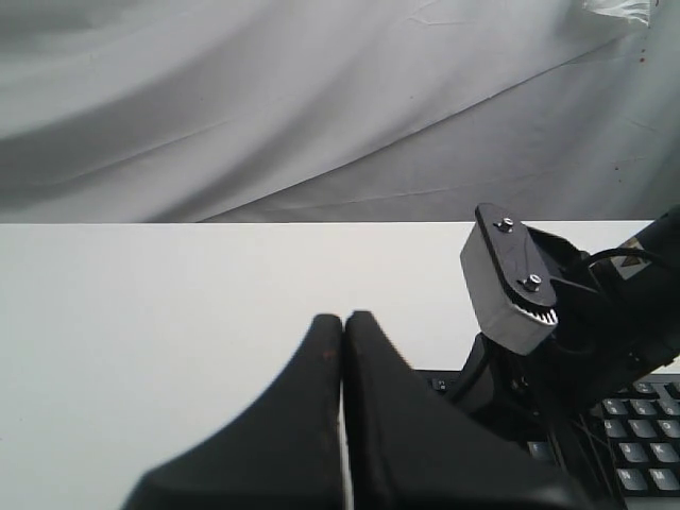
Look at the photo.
[request] Estimate the real-world distance between the keyboard at (638,424) and pixel (152,122). Tell me briefly. If it isn't there, say "none".
[reply] From the keyboard at (638,424) to pixel (152,122) it is 94.9 centimetres.
